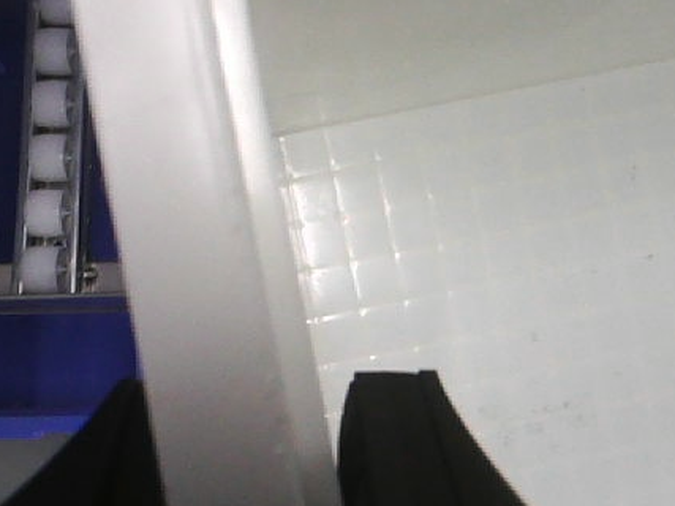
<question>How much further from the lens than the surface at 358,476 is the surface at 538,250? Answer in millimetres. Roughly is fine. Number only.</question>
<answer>217</answer>
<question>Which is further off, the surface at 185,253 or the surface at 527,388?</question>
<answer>surface at 527,388</answer>
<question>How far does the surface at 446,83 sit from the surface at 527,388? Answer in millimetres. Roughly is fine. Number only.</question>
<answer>121</answer>
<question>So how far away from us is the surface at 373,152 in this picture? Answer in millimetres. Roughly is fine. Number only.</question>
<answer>297</answer>
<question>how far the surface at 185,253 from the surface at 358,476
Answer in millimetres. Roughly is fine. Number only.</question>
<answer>33</answer>
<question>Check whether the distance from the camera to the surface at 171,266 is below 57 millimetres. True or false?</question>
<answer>false</answer>
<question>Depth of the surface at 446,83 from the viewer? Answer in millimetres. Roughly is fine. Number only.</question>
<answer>267</answer>
